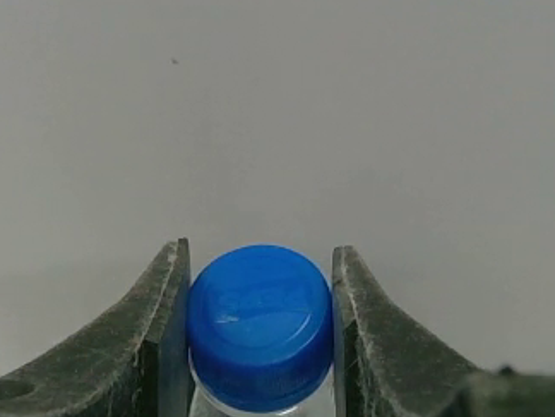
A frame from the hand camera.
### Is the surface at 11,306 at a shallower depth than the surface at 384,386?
No.

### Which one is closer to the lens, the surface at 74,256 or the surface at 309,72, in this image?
The surface at 309,72.

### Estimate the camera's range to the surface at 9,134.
49.4 cm.

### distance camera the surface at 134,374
9.0 cm.

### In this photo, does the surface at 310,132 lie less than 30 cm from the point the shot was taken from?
No.

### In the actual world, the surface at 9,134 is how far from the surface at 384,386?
47.3 cm.

